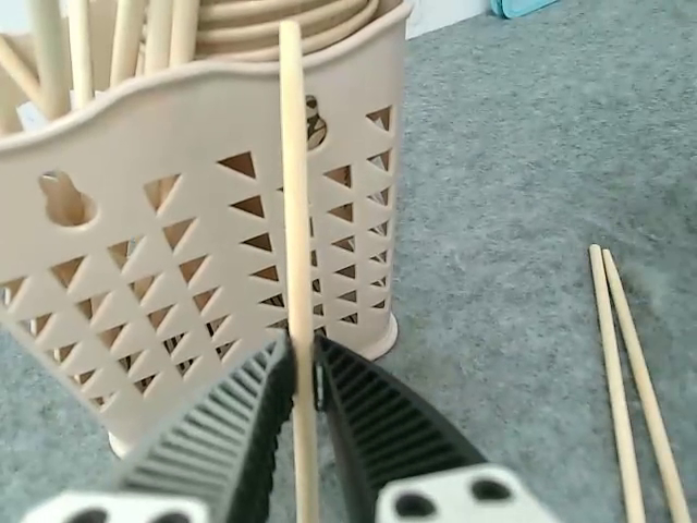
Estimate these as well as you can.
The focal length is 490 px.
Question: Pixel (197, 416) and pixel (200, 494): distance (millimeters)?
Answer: Approximately 20 millimeters.

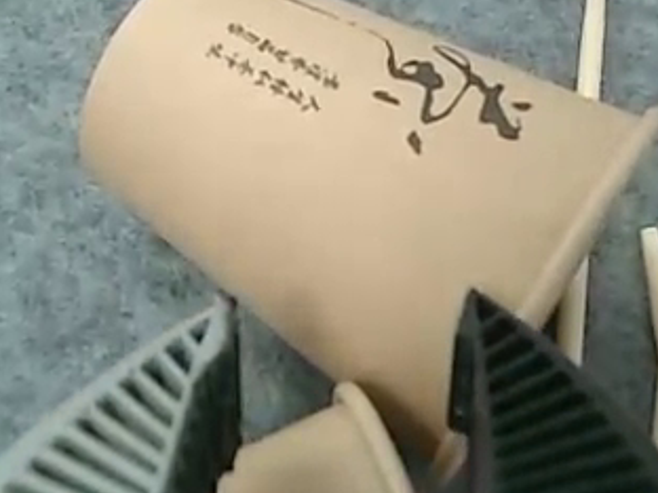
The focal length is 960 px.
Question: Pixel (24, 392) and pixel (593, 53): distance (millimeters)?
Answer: Approximately 161 millimeters.

